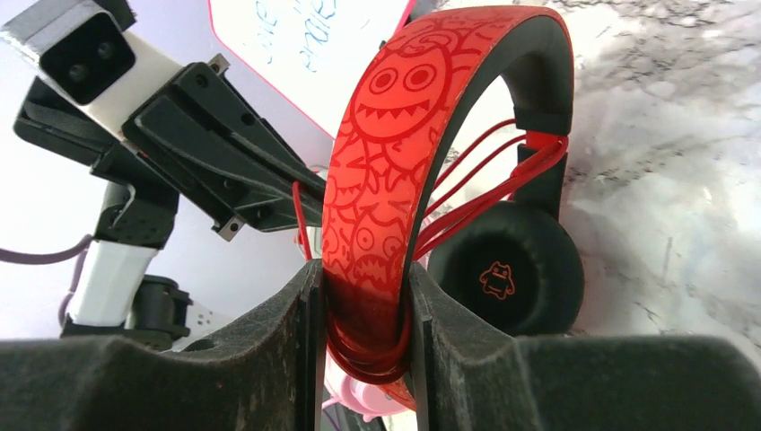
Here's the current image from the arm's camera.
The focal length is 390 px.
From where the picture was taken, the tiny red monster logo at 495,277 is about 20.6 cm away.
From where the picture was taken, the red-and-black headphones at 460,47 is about 11.6 cm away.
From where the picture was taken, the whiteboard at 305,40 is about 53.2 cm away.
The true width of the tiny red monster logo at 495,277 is 1.7 cm.
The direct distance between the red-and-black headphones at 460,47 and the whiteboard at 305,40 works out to 47.6 cm.
